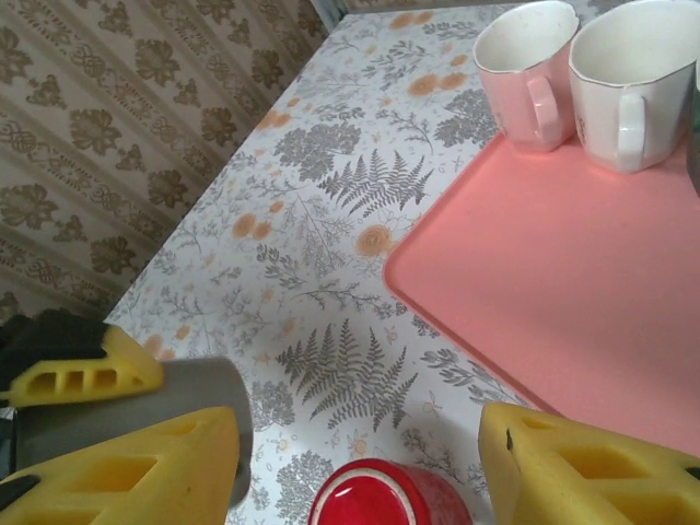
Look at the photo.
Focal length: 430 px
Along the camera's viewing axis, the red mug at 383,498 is 248 millimeters out.
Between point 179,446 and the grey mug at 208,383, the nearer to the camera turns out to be point 179,446.
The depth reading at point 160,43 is 643 millimeters.
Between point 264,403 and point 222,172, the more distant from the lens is point 222,172.
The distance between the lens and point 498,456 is 83 millimeters.
